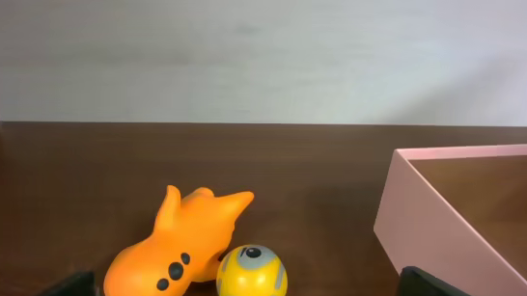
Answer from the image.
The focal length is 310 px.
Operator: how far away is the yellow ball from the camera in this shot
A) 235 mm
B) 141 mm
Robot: A)
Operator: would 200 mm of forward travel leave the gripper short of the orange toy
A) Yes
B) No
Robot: B)
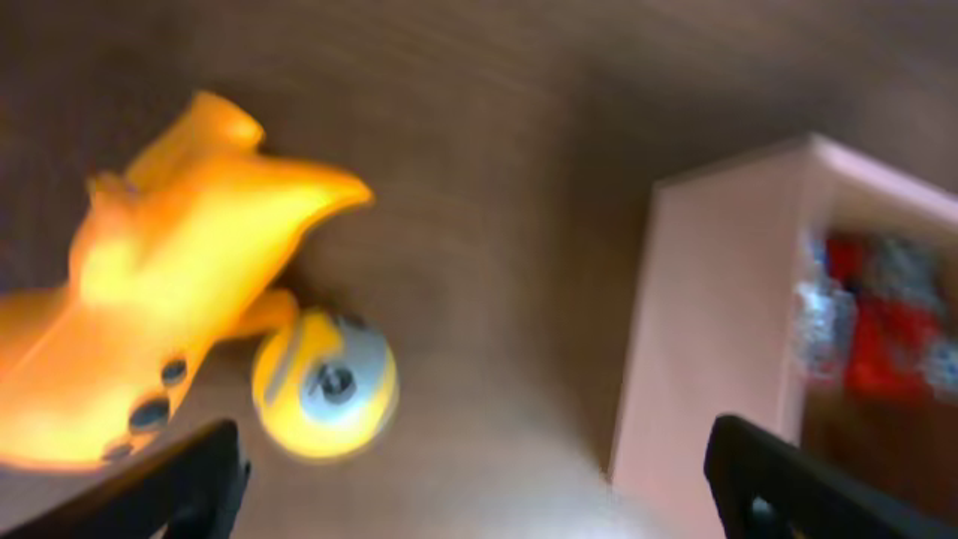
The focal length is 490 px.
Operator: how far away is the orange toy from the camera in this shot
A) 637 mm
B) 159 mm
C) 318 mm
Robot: B)
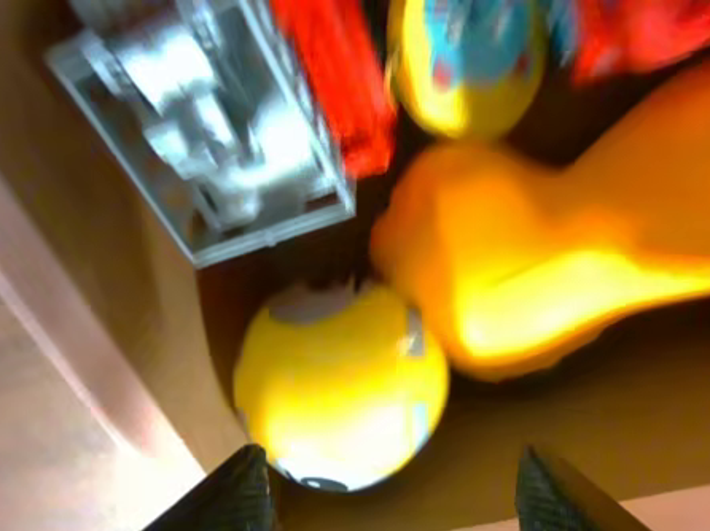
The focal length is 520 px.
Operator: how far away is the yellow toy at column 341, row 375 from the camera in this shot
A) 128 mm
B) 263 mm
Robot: A)
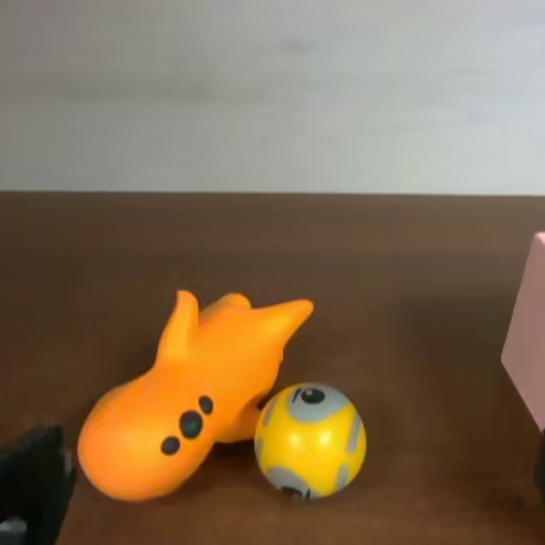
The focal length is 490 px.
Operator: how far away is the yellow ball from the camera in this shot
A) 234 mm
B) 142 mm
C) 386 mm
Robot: A)
